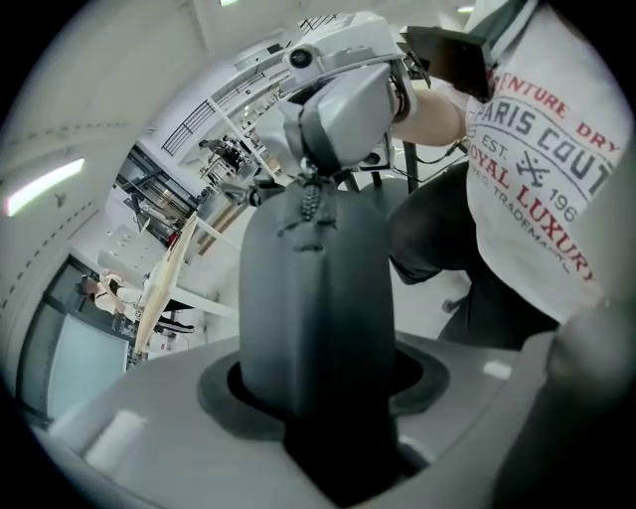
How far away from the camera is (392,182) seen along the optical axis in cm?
91.2

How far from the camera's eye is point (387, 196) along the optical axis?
0.85 metres

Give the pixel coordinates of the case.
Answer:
(313, 299)

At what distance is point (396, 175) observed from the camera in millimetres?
1027
